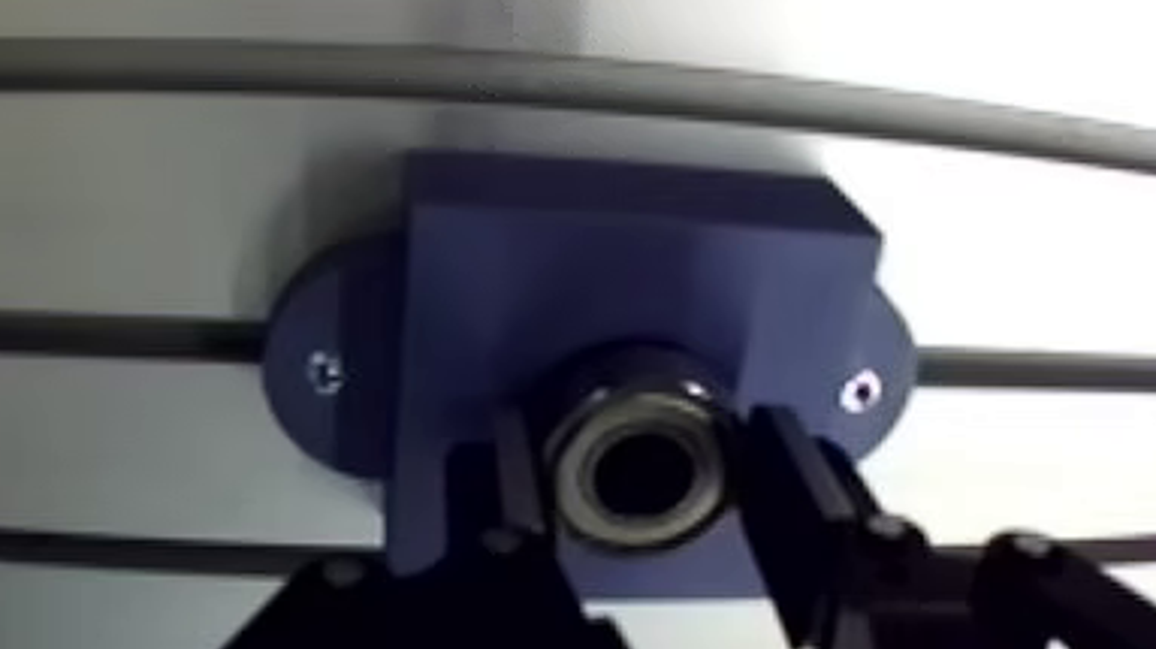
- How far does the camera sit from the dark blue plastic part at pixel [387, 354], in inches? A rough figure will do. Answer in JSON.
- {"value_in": 8}
